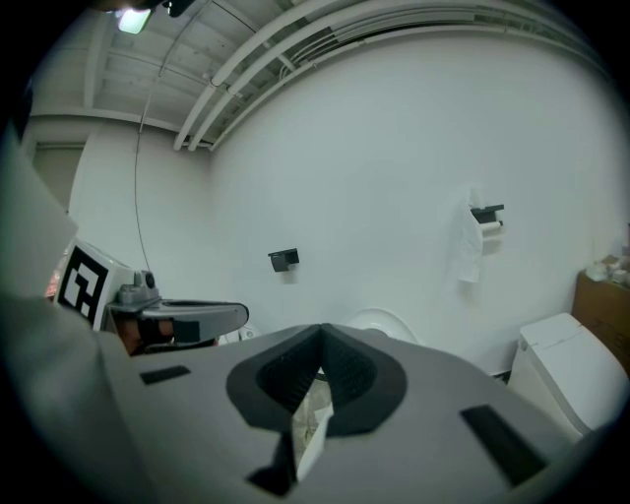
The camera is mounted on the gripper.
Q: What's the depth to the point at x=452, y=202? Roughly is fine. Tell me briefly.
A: Somewhere near 55 centimeters.
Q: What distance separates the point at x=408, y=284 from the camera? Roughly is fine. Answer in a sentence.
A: That's 69 centimeters.
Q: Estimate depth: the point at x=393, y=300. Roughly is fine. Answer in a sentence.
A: I'd say 74 centimeters.
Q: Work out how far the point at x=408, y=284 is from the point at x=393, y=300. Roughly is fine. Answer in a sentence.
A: I'd say 12 centimeters.
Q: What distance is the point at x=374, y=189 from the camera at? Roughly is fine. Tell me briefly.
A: 72 centimeters, roughly.
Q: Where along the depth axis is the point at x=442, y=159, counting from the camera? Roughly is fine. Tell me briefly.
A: Approximately 54 centimeters.
